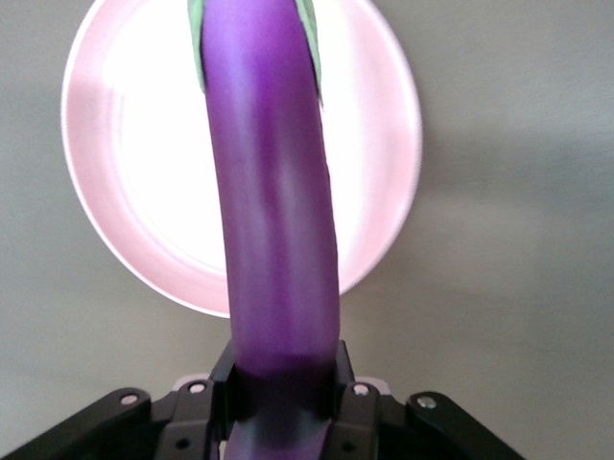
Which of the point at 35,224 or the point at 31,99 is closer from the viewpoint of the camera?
the point at 31,99

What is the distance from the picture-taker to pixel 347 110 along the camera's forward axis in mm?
199

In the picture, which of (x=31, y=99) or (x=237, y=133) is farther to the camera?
(x=31, y=99)

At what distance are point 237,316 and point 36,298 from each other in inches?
10.15

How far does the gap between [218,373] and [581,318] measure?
20.9cm

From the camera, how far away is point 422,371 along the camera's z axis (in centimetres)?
24.4

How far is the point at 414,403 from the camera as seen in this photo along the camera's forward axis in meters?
0.11

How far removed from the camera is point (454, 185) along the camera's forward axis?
0.681ft

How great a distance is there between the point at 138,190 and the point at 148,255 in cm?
4.2

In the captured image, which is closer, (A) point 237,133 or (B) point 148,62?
(A) point 237,133

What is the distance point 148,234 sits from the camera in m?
0.24

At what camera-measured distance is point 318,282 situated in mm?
113

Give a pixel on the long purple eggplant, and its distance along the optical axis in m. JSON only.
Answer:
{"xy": [278, 211], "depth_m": 0.105}

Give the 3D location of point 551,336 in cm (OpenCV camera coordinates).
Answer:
(14.5, 6.2, 22.1)

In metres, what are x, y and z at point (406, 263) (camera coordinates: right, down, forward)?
(0.058, 0.018, 0.225)

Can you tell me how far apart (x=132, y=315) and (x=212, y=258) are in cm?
9.1

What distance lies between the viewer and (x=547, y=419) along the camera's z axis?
23.7cm

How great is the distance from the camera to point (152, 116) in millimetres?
220

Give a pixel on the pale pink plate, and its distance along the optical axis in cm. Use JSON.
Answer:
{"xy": [125, 191], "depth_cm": 23.3}
